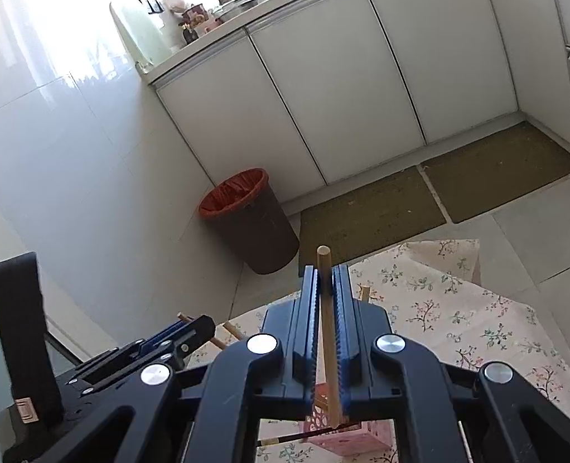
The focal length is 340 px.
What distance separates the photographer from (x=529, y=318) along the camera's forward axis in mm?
385

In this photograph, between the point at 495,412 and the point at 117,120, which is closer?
the point at 495,412

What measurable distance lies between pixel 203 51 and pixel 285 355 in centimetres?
116.3

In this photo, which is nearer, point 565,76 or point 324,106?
point 565,76

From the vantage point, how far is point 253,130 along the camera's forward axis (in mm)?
1186

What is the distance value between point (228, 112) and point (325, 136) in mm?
357

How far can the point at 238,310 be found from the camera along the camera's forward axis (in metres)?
1.144

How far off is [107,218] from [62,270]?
0.688 feet

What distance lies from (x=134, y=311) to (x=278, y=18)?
0.944 meters

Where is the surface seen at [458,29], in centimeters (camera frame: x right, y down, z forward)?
(55.9, -66.0, 88.2)

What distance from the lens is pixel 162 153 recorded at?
1.082m

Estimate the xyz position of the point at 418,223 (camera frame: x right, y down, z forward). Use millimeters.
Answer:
(412, -19, 1016)

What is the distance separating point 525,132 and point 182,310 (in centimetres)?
132.6

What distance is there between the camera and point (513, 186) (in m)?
0.893

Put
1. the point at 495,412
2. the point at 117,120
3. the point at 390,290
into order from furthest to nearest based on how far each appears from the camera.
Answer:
the point at 117,120 > the point at 390,290 > the point at 495,412

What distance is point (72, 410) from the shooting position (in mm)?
123

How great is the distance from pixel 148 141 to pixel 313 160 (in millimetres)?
592

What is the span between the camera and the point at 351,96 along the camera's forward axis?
1.079m

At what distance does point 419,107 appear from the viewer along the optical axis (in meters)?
1.078

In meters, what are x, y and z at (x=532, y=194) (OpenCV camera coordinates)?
(0.730, -0.093, 0.824)

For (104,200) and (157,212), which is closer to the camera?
(104,200)

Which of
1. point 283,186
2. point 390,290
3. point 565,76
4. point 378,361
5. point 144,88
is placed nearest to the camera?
point 378,361

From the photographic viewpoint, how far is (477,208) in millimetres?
919
